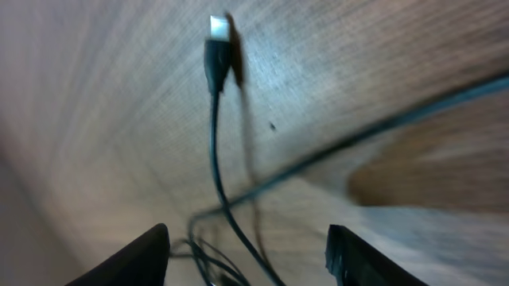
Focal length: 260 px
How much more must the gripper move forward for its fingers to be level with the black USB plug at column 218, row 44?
About 3.6 centimetres.
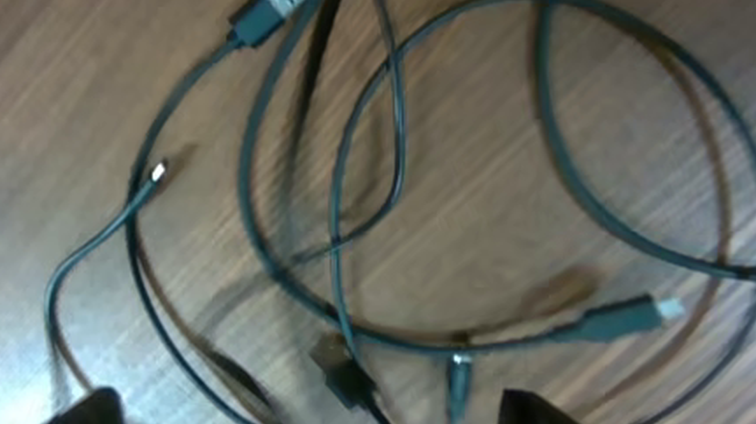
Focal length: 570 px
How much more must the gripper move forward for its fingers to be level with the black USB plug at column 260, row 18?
About 15.2 centimetres.
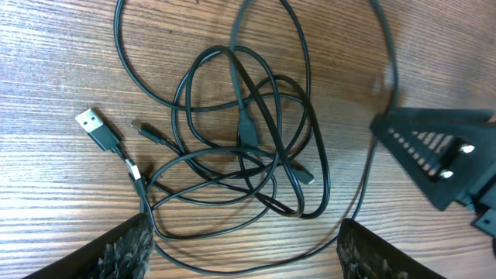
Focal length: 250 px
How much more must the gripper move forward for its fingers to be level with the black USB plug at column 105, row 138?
About 8.7 centimetres.
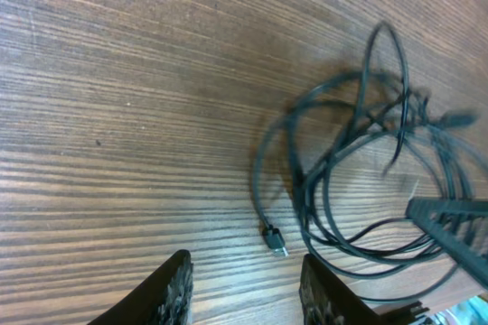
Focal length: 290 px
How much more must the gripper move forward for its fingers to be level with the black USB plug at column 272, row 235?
About 12.1 centimetres.
